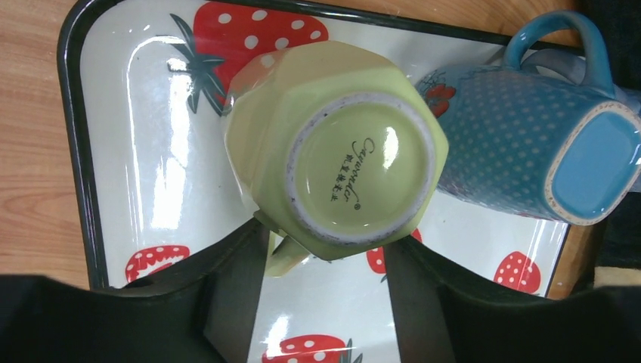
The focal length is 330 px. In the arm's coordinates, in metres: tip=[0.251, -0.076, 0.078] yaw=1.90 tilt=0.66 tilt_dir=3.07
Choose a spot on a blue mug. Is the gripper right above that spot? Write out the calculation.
Blue mug: pixel (515, 144)
Going straight down, the gripper lands at: (295, 185)
Offset right in the image: about 0.079 m
Offset up in the image: about 0.039 m
Image right, in the arm's axes = (cos(yaw), sin(yaw)) = (cos(1.90), sin(1.90)) = (-0.323, 0.946)
Image up, in the arm's axes = (-sin(yaw), cos(yaw)) = (-0.946, -0.323)
Move = offset right * image right + offset up * image up = 0.079 * (-0.323, 0.946) + 0.039 * (-0.946, -0.323) = (-0.062, 0.062) m
New position = tip + move = (0.251, -0.076) + (-0.062, 0.062) = (0.189, -0.014) m
Distance to move = sqrt((-0.062)^2 + 0.062^2) = 0.088 m
Lined up (within 0.02 m)? 0.088 >= 0.02, so no
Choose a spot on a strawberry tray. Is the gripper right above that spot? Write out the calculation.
Strawberry tray: pixel (72, 151)
Going straight down, the gripper lands at: (295, 185)
Offset right in the image: about -0.115 m
Offset up in the image: about 0.029 m
Image right, in the arm's axes = (cos(yaw), sin(yaw)) = (cos(1.90), sin(1.90)) = (-0.323, 0.946)
Image up, in the arm's axes = (-sin(yaw), cos(yaw)) = (-0.946, -0.323)
Move = offset right * image right + offset up * image up = -0.115 * (-0.323, 0.946) + 0.029 * (-0.946, -0.323) = (0.010, -0.118) m
New position = tip + move = (0.251, -0.076) + (0.010, -0.118) = (0.261, -0.194) m
Distance to move = sqrt(0.010^2 + (-0.118)^2) = 0.118 m
Lined up (within 0.02 m)? 0.118 >= 0.02, so no
